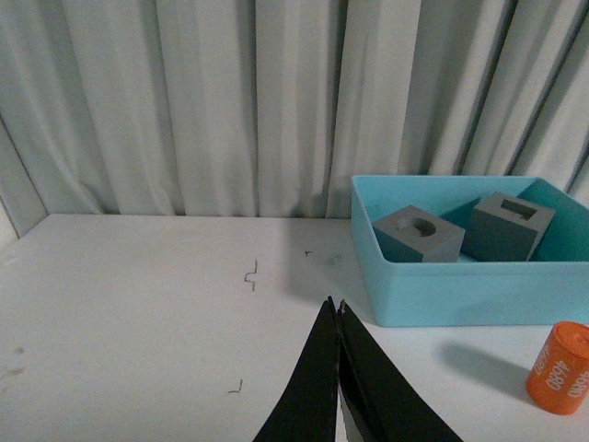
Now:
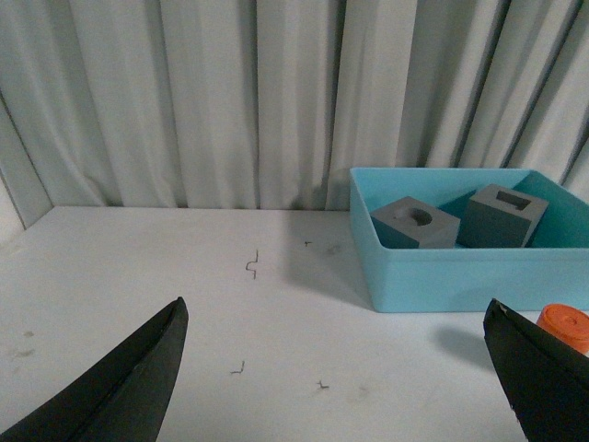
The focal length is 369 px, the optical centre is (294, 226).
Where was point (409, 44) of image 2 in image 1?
[413, 49]
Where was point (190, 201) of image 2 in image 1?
[188, 208]
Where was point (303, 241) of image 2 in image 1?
[303, 251]
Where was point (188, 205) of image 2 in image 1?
[185, 213]
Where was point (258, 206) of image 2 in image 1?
[257, 214]
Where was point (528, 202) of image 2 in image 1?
[534, 211]
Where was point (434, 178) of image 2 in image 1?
[438, 185]
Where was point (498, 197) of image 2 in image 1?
[503, 206]
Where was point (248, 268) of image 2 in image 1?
[246, 279]
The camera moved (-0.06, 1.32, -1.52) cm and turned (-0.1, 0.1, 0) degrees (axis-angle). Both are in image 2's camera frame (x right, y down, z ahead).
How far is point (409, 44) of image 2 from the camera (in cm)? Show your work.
In image 1: (413, 49)
Lens distortion: small
With the camera's turn undone = (413, 49) rotated by (0.1, -0.1, 0) degrees = (412, 48)
Shift in y = 48 - 44 = 4 px, too small to triangulate
Estimated depth ~ 51.5 cm
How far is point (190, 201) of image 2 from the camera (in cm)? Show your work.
In image 1: (188, 208)
Lens distortion: small
With the camera's turn undone = (188, 208) rotated by (0.1, -0.1, 0) degrees = (187, 207)
Shift in y = 207 - 201 = 6 px, too small to triangulate
Estimated depth ~ 66.5 cm
